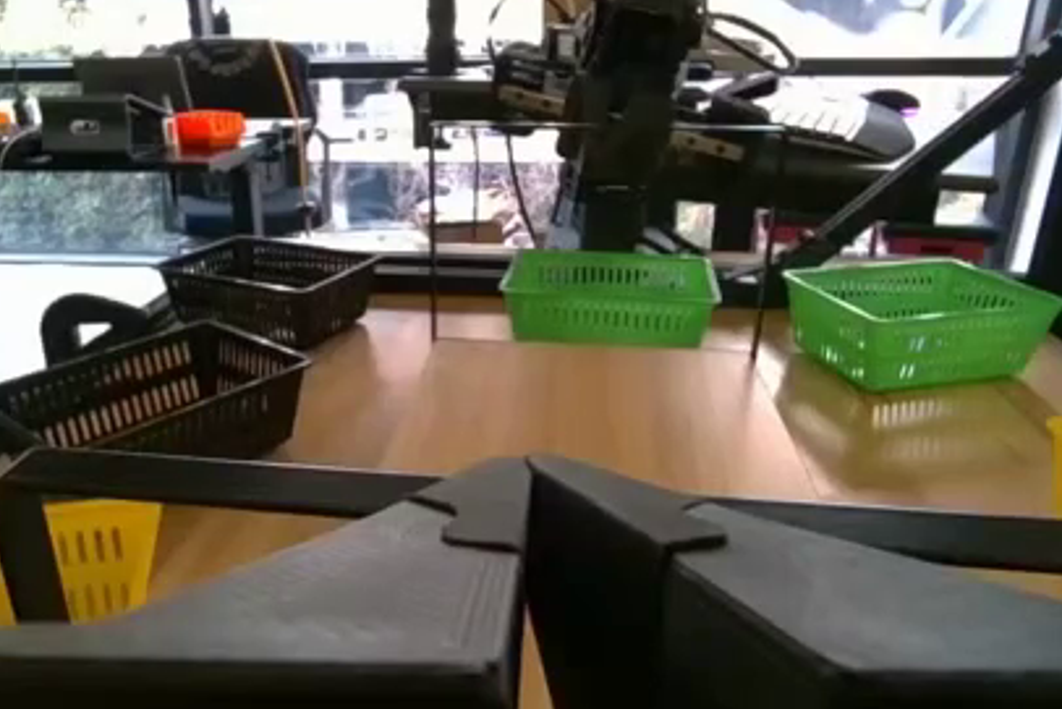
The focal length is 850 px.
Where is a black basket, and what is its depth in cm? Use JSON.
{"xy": [302, 299], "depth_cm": 67.5}
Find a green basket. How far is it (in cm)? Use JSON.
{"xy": [914, 325], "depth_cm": 60.5}
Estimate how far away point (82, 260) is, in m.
3.32
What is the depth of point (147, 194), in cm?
321.7
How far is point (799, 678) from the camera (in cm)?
4.2
